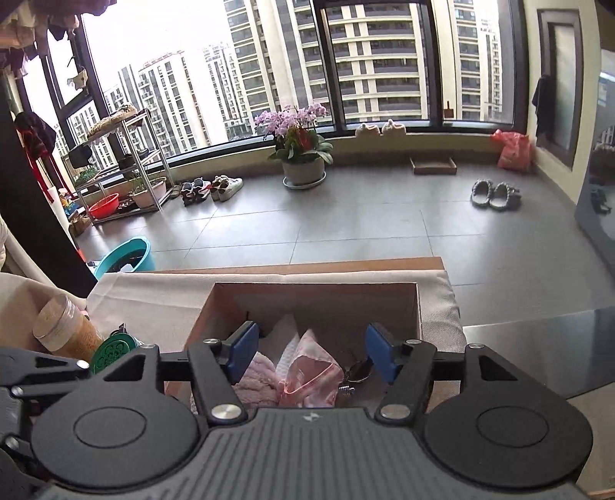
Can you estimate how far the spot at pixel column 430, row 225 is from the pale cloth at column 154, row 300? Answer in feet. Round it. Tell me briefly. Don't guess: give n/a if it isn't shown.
My estimate is 4 feet.
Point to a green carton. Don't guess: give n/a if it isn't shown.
n/a
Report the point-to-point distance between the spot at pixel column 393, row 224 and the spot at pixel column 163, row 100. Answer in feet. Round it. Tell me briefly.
Approximately 7 feet.
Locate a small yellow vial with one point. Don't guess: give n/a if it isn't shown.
n/a
